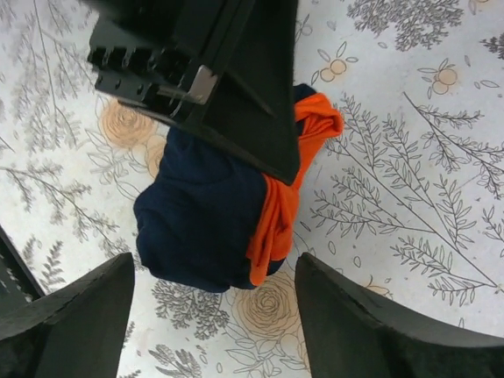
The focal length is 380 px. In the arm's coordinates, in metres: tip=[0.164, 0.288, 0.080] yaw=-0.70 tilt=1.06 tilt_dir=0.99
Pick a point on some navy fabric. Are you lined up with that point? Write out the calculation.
Navy fabric: pixel (196, 210)
Spot straight below the gripper: (224, 263)
Error right in the picture ≈ -0.009 m
Error up in the picture ≈ 0.022 m
Picture right, in the arm's axes = (cos(yaw), sin(yaw)) = (cos(-0.70), sin(-0.70)) = (0.765, -0.644)
Picture up, in the arm's axes = (-sin(yaw), cos(yaw)) = (0.644, 0.765)
Move = error right * picture right + error up * picture up = -0.009 * (0.765, -0.644) + 0.022 * (0.644, 0.765) = (0.007, 0.023) m
New position = tip + move = (0.164, 0.288) + (0.007, 0.023) = (0.171, 0.311) m
Distance to move = sqrt(0.007^2 + 0.023^2) = 0.024 m
Lined up (within 0.02 m)? 0.024 >= 0.02, so no
